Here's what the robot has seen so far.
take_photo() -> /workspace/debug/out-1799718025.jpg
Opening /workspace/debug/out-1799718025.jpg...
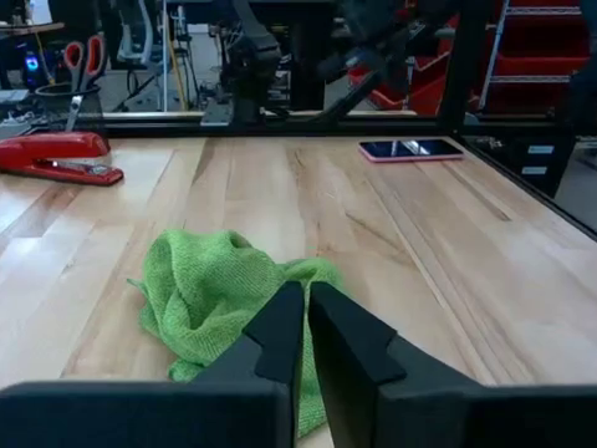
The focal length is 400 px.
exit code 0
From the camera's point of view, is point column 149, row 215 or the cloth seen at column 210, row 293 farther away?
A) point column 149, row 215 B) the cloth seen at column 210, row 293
A) point column 149, row 215
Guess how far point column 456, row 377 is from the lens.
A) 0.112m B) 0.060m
B) 0.060m
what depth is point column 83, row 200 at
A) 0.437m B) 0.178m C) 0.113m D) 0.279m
A) 0.437m
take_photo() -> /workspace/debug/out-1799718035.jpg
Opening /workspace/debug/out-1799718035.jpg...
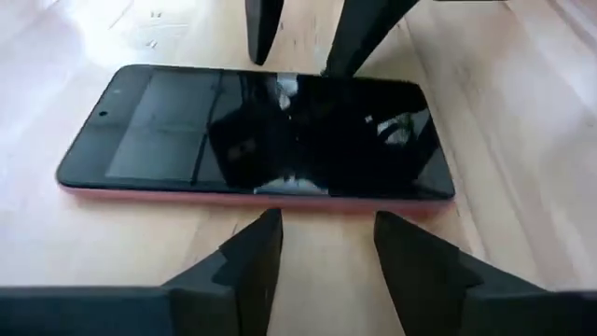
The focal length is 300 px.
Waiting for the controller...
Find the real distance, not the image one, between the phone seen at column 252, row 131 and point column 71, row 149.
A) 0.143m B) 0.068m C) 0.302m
B) 0.068m
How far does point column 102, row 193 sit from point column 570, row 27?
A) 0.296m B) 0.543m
A) 0.296m
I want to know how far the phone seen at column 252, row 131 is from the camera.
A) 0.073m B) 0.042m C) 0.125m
C) 0.125m
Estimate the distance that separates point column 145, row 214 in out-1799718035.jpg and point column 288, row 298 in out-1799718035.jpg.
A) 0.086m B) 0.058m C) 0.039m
B) 0.058m
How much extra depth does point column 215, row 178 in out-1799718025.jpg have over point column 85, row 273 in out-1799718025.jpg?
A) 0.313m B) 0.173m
B) 0.173m
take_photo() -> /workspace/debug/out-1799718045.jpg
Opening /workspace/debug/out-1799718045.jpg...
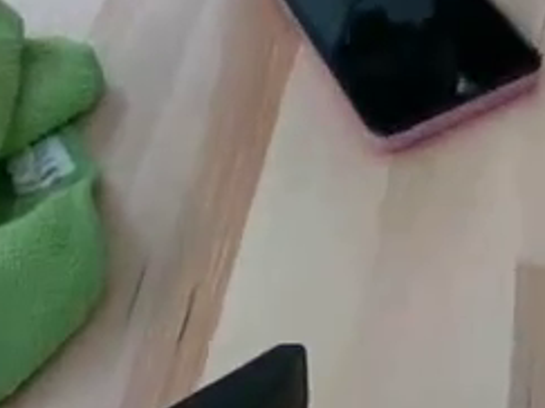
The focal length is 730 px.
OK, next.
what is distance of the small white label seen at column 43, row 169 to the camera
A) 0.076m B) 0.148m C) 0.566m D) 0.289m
D) 0.289m
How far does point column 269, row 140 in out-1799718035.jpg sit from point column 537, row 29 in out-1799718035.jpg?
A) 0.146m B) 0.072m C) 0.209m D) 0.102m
C) 0.209m
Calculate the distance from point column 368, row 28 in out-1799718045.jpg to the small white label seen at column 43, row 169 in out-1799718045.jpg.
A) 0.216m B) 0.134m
B) 0.134m
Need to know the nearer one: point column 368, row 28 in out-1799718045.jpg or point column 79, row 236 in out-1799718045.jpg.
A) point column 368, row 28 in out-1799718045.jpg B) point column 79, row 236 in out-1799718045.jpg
B) point column 79, row 236 in out-1799718045.jpg
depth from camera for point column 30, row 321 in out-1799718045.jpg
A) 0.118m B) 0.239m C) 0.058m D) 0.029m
B) 0.239m
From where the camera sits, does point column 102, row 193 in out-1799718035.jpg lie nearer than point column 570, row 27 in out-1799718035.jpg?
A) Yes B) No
A) Yes
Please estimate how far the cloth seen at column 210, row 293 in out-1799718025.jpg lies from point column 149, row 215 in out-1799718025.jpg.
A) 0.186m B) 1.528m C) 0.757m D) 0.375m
A) 0.186m
